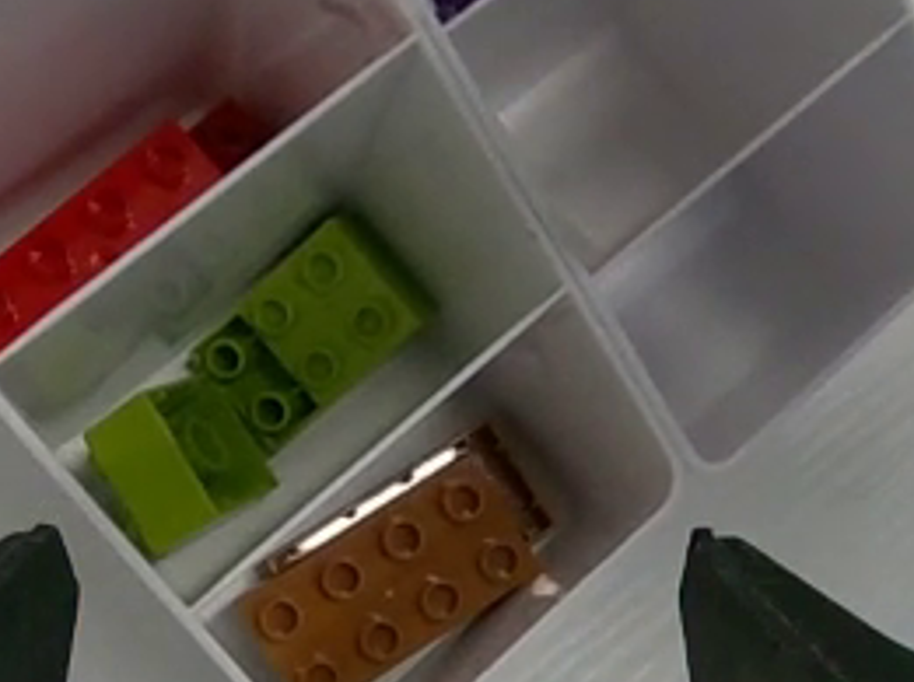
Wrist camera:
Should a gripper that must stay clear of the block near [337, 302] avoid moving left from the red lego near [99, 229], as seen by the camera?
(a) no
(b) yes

(a)

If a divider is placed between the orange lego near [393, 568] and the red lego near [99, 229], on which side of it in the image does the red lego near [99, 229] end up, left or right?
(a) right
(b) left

(b)

